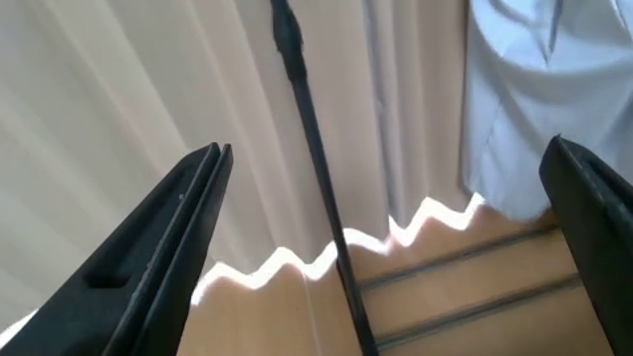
Which lies at the greater depth: the surface at (250, 185) or the surface at (589, 198)?
(A) the surface at (589, 198)
(B) the surface at (250, 185)
B

Which lies at the greater depth: the surface at (393, 304) or the surface at (159, 209)?
(A) the surface at (159, 209)
(B) the surface at (393, 304)
B

Which lies at the greater depth: the surface at (439, 101) or the surface at (246, 242)?
(A) the surface at (439, 101)
(B) the surface at (246, 242)
B

